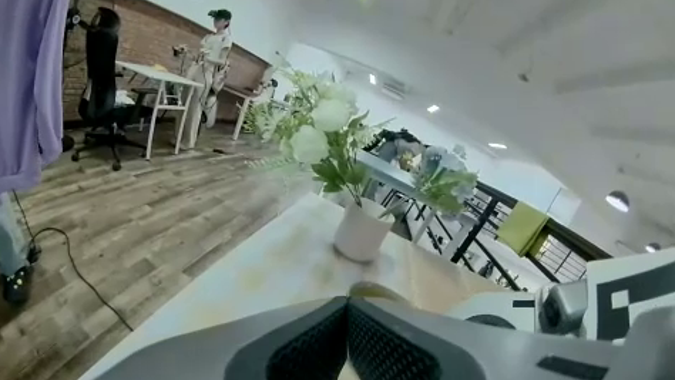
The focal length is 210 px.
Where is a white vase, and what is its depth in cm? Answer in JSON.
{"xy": [360, 234], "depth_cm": 34.5}
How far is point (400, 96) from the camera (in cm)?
411.3
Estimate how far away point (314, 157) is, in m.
0.214
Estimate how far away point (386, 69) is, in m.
3.541
